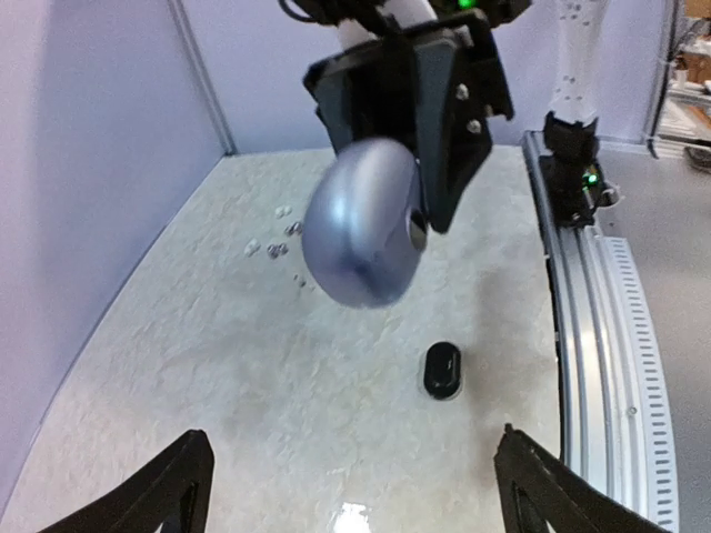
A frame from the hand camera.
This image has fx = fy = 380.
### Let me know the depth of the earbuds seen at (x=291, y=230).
The earbuds seen at (x=291, y=230) appears at a camera distance of 62.8 cm.

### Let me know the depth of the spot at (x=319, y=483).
The spot at (x=319, y=483) appears at a camera distance of 33.9 cm.

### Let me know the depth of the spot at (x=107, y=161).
The spot at (x=107, y=161) appears at a camera distance of 58.0 cm.

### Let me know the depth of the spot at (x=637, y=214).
The spot at (x=637, y=214) appears at a camera distance of 50.7 cm.

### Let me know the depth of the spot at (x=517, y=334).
The spot at (x=517, y=334) appears at a camera distance of 41.5 cm.

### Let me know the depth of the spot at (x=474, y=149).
The spot at (x=474, y=149) appears at a camera distance of 16.8 cm.

